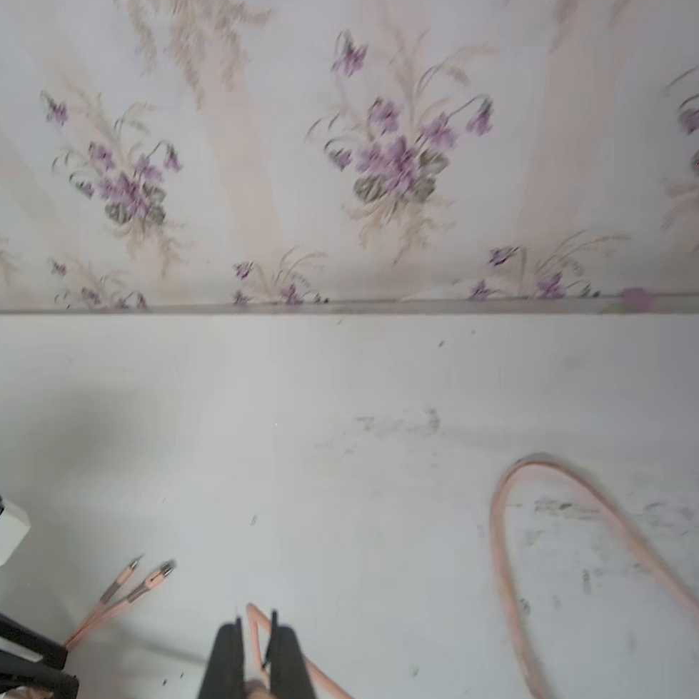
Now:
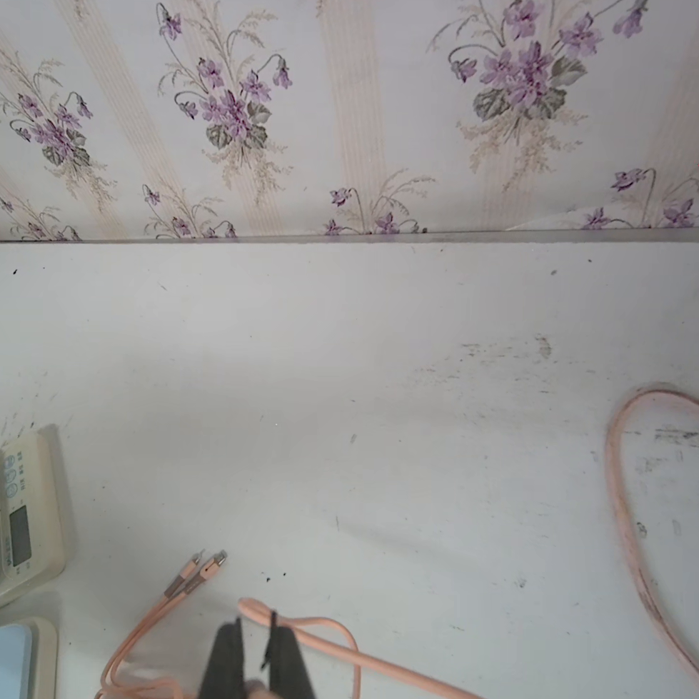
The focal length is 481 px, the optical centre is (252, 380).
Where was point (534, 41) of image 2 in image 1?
[399, 136]
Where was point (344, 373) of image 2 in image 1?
[246, 449]
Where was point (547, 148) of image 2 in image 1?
[425, 228]
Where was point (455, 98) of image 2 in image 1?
[336, 183]
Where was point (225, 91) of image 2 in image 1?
[119, 172]
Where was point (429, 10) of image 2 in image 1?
[300, 106]
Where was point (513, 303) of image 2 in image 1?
[404, 374]
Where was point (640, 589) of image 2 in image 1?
[525, 671]
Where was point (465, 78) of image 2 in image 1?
[343, 166]
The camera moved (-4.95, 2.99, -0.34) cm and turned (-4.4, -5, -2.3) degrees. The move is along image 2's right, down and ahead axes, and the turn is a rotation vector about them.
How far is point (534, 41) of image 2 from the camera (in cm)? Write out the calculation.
Match in image 1: (399, 136)
Lens distortion: small, but non-square pixels can throw off triangulation
Estimated depth ~ 32.9 cm
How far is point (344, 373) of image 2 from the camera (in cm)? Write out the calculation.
Match in image 1: (246, 449)
Lens distortion: small
Without the rotation = (246, 449) rotated by (4.4, 5, 2.3) degrees = (286, 412)
Shift in x = 286 - 344 = -58 px
Pixels from centre = 286 - 252 = 34 px
Depth = (focal length * move right - pixels from centre * move ahead) / shift = (481 * (-4.95) - 34 * (-0.34)) / (-58) = (-2380.95 - (-11.56)) / (-58) = -2369.39 / (-58) = 40.9 cm
